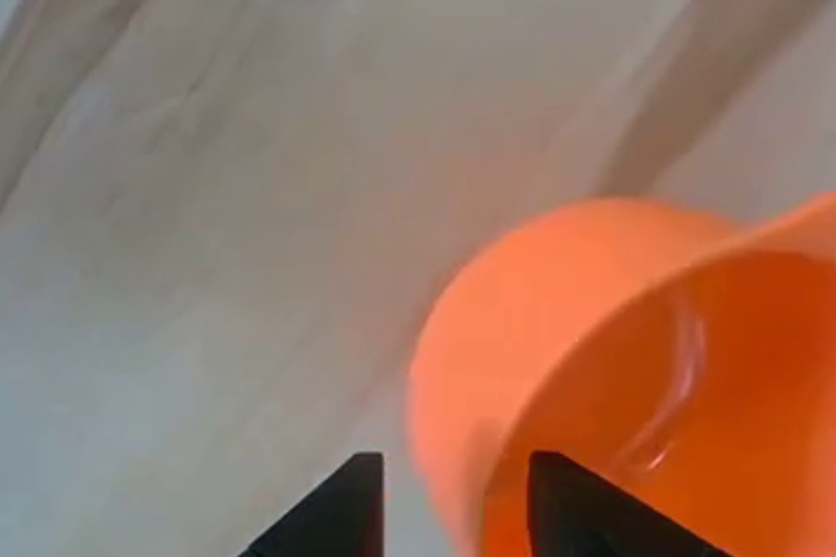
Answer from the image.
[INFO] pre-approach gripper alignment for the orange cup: right: 5.5 centimeters; up: 0.4 centimeters
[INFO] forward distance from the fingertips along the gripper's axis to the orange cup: 4.3 centimeters
